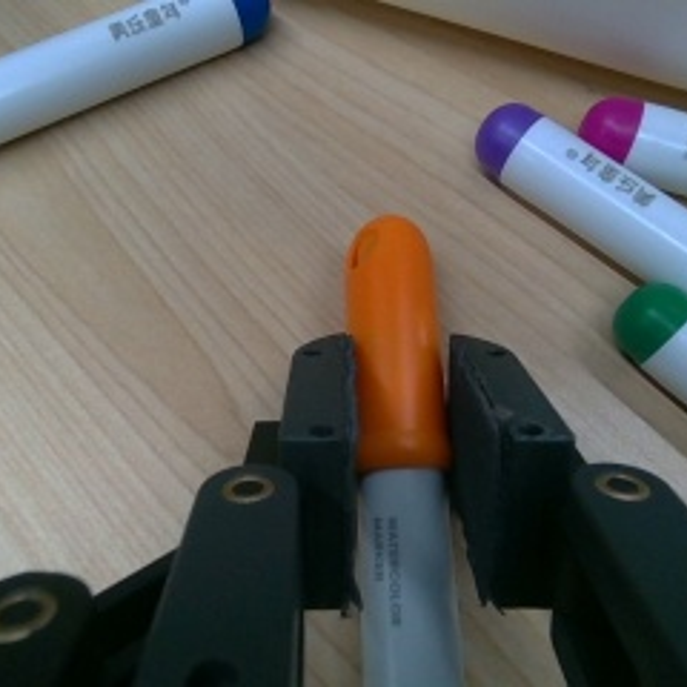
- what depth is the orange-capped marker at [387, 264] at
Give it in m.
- 0.099 metres
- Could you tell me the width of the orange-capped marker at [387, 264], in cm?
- 1.3 centimetres
